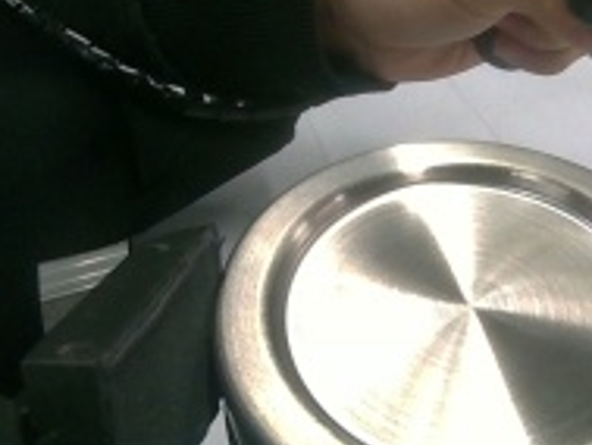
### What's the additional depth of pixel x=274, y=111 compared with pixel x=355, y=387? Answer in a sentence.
The extra depth of pixel x=274, y=111 over pixel x=355, y=387 is 6.9 in.

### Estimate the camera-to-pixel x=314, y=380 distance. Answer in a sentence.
From the lens, pixel x=314, y=380 is about 3.3 in away.

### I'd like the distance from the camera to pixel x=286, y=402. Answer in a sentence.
From where the picture was taken, pixel x=286, y=402 is about 3.1 in away.

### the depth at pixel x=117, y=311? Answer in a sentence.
Pixel x=117, y=311 has a depth from the camera of 2.9 in.

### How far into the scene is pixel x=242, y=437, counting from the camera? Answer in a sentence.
Pixel x=242, y=437 sits 3.2 in from the camera.

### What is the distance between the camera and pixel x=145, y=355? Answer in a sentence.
The depth of pixel x=145, y=355 is 2.9 in.

